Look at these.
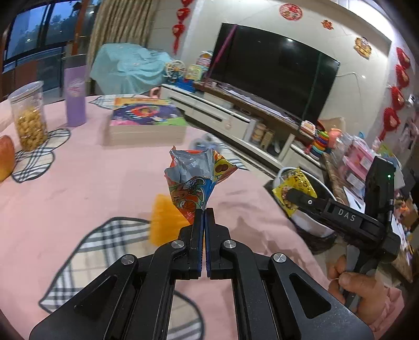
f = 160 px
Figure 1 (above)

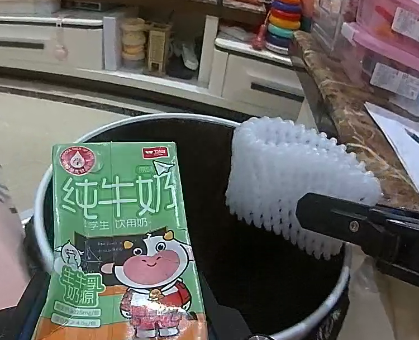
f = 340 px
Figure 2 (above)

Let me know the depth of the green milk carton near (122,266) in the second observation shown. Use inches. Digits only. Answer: 3.6
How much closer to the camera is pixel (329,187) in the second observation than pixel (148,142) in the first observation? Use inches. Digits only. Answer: 6.9
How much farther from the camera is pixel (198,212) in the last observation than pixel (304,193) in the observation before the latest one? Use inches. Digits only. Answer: 5.5
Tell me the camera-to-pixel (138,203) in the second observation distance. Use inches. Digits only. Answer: 4.2
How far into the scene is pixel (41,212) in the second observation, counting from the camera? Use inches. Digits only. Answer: 6.8
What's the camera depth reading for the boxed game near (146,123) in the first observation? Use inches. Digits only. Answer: 12.8
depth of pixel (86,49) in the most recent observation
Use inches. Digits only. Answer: 46.9
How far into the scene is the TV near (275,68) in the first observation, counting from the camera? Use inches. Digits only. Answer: 43.5
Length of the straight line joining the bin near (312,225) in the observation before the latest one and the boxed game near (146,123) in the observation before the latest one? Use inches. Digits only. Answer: 15.3
